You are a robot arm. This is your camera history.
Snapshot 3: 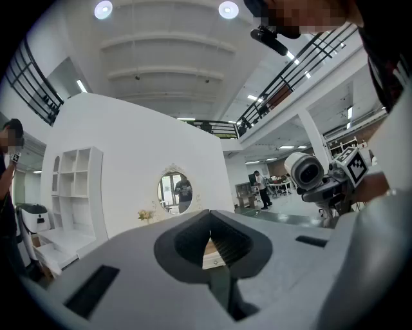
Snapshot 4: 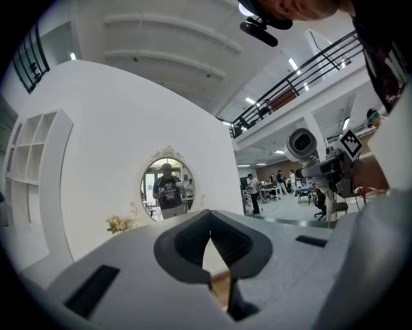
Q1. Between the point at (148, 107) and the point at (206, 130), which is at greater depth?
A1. The point at (206, 130).

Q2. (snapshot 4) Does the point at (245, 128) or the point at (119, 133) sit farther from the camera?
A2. The point at (245, 128).

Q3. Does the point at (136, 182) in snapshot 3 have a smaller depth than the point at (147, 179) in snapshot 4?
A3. No.

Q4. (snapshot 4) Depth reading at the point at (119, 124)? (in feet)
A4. About 2.1 feet.

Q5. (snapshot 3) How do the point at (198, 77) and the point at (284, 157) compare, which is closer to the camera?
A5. The point at (198, 77).

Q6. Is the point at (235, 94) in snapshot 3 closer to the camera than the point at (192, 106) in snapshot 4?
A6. No.

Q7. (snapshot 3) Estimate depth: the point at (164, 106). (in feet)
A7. About 16.3 feet.

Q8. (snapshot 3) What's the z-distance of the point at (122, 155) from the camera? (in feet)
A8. About 3.5 feet.

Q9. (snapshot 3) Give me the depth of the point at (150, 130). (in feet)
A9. About 4.2 feet.

